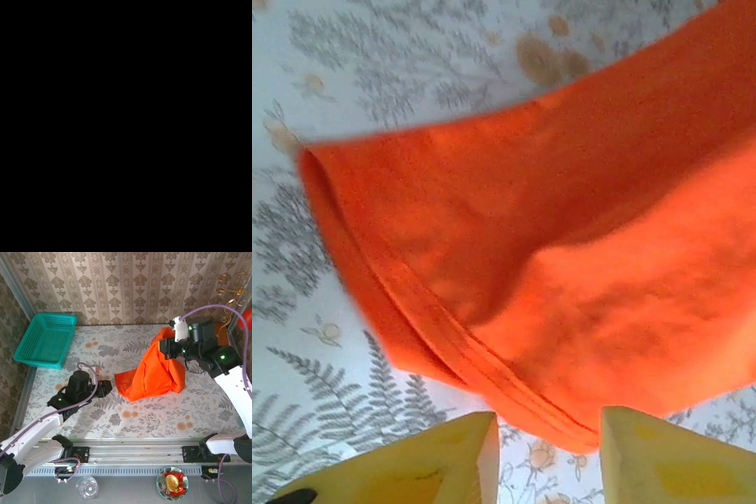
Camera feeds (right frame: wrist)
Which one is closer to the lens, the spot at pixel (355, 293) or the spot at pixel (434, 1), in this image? The spot at pixel (355, 293)
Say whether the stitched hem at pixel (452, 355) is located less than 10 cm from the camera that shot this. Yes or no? No
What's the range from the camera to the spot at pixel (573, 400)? 25.5 cm
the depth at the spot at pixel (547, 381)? 25.6 cm
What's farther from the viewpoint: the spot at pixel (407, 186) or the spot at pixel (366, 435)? The spot at pixel (407, 186)
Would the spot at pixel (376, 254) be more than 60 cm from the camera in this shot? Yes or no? No
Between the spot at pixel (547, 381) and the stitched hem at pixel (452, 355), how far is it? 5.2 cm
